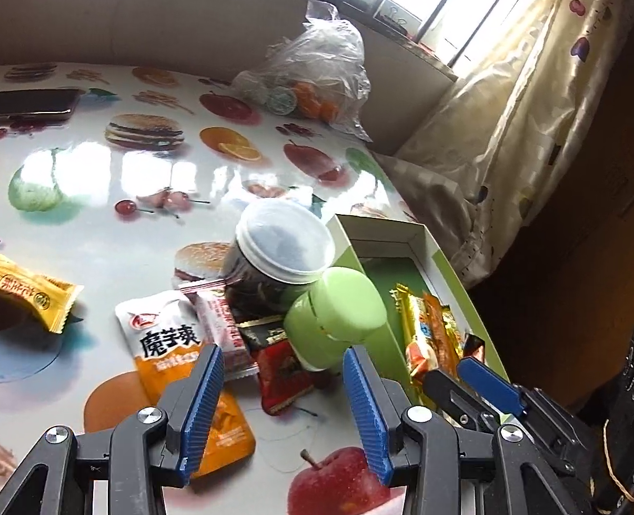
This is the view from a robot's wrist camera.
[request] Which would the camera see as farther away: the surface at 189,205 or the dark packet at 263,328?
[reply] the surface at 189,205
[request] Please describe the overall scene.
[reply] A table with a food-print cover holds several snack packets, a lidded container, a light green container and an open green box with more packets in it. A clear plastic bag sits at the far edge near a window with a pale curtain. Dark gripper fingers with blue pads reach in from the bottom of the picture.
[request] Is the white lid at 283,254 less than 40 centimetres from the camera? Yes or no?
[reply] yes
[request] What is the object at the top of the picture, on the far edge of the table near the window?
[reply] A clear plastic bag with items inside
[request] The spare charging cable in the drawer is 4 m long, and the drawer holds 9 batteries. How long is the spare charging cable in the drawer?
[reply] 4 m
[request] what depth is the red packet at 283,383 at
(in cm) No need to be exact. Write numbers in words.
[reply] twenty centimetres
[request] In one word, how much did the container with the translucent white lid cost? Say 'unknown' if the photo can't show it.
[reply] Unknown
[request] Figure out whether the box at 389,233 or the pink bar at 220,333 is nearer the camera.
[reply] the pink bar
